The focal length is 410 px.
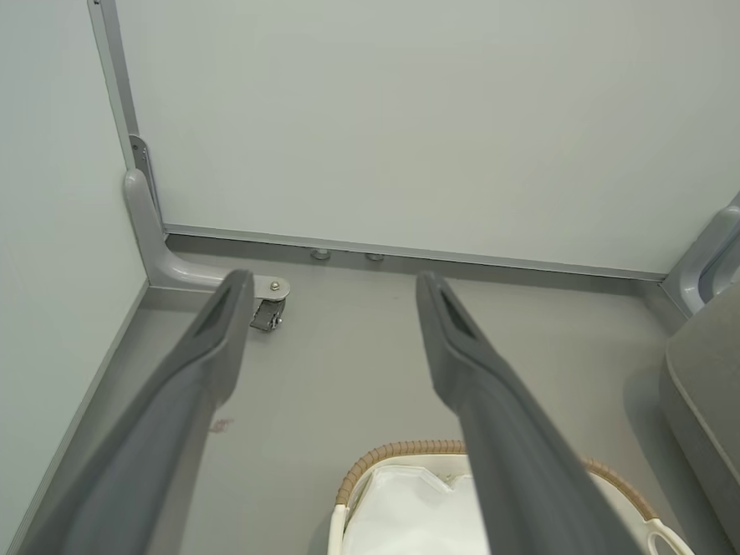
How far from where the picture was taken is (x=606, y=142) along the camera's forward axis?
2.036 feet

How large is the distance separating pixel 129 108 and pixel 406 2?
1.271 ft

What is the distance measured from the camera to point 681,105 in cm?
58.9

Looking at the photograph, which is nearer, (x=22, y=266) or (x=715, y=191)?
(x=22, y=266)

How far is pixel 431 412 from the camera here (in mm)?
596

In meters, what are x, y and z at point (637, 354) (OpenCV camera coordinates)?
(0.459, 0.133, 0.750)

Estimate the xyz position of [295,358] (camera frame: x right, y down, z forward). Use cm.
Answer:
(-11.3, 12.4, 62.0)

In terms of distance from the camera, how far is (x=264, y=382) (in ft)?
1.906

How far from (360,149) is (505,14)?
0.242m

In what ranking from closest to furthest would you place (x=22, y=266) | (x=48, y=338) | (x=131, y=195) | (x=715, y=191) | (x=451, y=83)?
(x=22, y=266)
(x=48, y=338)
(x=131, y=195)
(x=451, y=83)
(x=715, y=191)

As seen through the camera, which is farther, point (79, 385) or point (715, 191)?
point (715, 191)

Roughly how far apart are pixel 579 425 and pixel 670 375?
13.5 cm

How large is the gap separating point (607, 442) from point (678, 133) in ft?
1.497

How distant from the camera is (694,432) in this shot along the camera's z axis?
1.771ft

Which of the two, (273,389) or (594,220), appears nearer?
(273,389)

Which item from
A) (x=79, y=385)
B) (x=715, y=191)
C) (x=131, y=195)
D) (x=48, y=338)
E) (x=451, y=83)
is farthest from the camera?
(x=715, y=191)

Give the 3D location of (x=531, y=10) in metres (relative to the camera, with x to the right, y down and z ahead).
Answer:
(0.193, -0.320, 0.490)

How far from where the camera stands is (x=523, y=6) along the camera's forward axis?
48.7 centimetres

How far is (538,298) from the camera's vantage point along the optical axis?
2.673 ft

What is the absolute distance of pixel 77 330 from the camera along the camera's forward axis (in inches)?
15.58

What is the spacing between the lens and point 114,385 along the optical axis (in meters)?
0.532

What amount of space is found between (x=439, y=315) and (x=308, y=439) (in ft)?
1.617

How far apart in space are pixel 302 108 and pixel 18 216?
370mm
